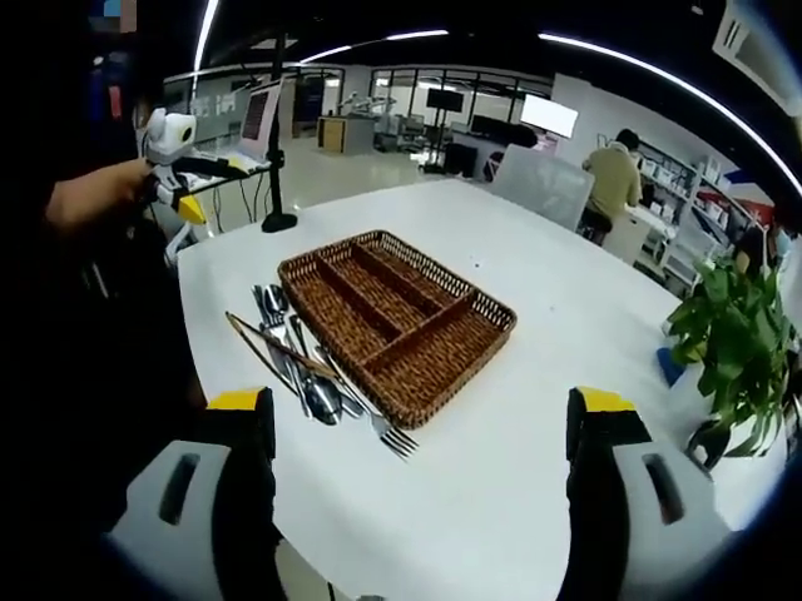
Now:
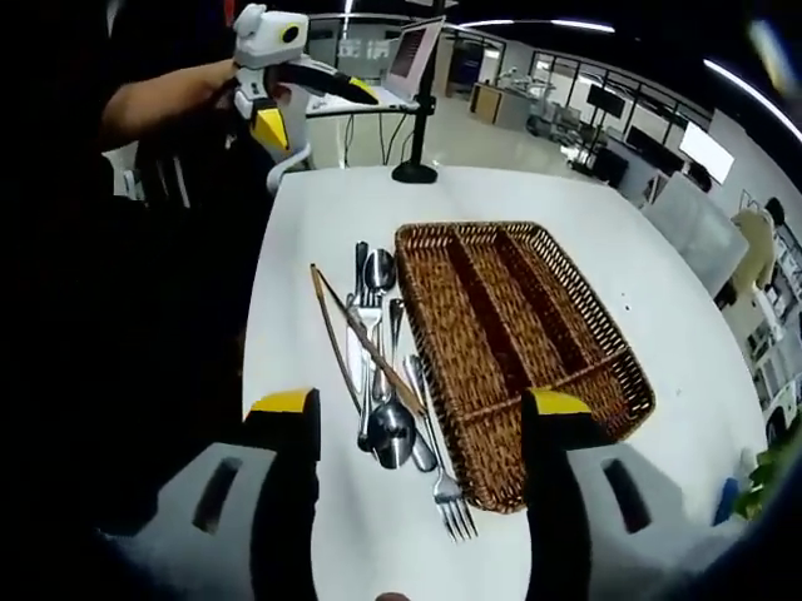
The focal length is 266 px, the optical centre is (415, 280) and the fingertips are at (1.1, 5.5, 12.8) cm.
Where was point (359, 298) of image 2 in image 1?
[267, 323]
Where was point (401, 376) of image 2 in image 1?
[314, 360]
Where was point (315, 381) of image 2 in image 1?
[260, 387]
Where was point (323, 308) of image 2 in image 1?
[246, 339]
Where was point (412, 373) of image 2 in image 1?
[320, 357]
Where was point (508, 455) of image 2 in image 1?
[410, 386]
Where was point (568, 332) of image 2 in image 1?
[425, 297]
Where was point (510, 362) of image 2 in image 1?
[385, 327]
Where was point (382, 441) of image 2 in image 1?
[321, 409]
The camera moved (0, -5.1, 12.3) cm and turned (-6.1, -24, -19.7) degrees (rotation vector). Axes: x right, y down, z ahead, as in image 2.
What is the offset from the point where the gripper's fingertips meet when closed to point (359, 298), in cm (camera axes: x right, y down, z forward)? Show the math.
Same point in image 1: (267, 323)
Lens distortion: noticeable, but triangulation still works here
Without the rotation = (267, 323) rotated by (6.1, 24, 19.7) degrees = (389, 263)
Disparity in y = 263 - 298 = -35 px
Pixels from centre = 263 - 280 = -17 px
Depth = (focal length * move down - pixels from centre * move ahead) / disparity = (266 * (-5.1) - (-17) * 12.3) / (-35) = (-1356.6 - (-209.1)) / (-35) = -1147.5 / (-35) = 32.8 cm
Right of the camera ≈ -7.1 cm
Down from the camera ≈ 2.3 cm
Offset = (right, down, depth) - fingertips = (-7.1, 2.3, 32.8) - (1.1, 5.5, 12.8) = (-8.2, -3.2, 20.0) cm
Would closing now pinch that exact spot? no
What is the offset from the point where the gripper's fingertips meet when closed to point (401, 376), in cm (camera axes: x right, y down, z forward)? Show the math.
Same point in image 1: (314, 360)
Lens distortion: small
Without the rotation = (314, 360) rotated by (6.1, 24, 19.7) degrees = (415, 309)
Disparity in y = 309 - 376 = -67 px
Pixels from centre = 309 - 280 = 29 px
Depth = (focal length * move down - pixels from centre * move ahead) / disparity = (266 * (-5.1) - 29 * 12.3) / (-67) = (-1356.6 - 356.7) / (-67) = -1713.3 / (-67) = 25.6 cm
Right of the camera ≈ -1.4 cm
Down from the camera ≈ 9.8 cm
Offset = (right, down, depth) - fingertips = (-1.4, 9.8, 25.6) - (1.1, 5.5, 12.8) = (-2.5, 4.3, 12.8) cm
Would closing now pinch that exact spot? no
